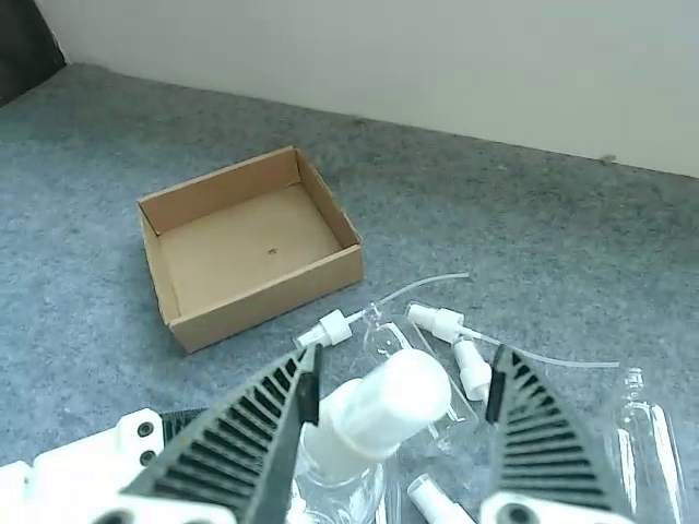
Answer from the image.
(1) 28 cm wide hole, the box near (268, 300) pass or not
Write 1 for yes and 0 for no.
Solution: 1
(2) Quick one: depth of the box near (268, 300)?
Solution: Approx. 37.3 cm.
